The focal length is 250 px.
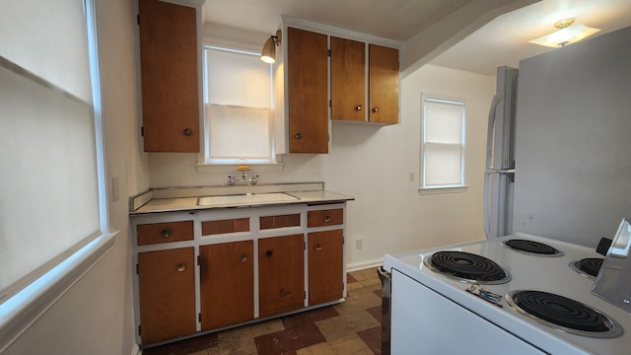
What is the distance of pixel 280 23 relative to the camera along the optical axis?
220cm

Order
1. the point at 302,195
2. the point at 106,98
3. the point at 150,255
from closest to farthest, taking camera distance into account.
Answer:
the point at 106,98
the point at 150,255
the point at 302,195

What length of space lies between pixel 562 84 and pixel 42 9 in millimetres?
1973

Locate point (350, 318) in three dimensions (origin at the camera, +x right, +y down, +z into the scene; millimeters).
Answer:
(278, 1116, 1999)

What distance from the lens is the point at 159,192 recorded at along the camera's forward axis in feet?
6.81

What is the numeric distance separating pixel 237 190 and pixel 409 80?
2388 mm

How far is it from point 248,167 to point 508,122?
1.94 m

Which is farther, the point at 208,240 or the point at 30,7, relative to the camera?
the point at 208,240

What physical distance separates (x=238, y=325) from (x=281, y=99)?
6.08ft

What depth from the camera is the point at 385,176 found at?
2.99 metres

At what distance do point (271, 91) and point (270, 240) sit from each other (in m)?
1.46

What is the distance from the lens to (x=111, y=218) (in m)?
1.24

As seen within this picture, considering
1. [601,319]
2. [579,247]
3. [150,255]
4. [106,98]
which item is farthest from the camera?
[150,255]

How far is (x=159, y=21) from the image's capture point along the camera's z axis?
1797 mm

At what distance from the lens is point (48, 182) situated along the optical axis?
79 centimetres

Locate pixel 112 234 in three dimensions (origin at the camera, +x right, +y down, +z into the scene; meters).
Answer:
(-0.98, 0.28, 1.22)

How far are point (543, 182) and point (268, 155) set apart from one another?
205cm

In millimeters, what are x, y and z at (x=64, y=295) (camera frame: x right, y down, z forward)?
(-795, 373, 798)

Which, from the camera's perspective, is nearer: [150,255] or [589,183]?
[589,183]

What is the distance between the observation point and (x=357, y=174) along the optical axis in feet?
9.35

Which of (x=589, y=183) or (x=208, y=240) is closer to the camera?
(x=589, y=183)

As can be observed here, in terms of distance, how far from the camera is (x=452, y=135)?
11.2 feet

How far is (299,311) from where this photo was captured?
2037 millimetres
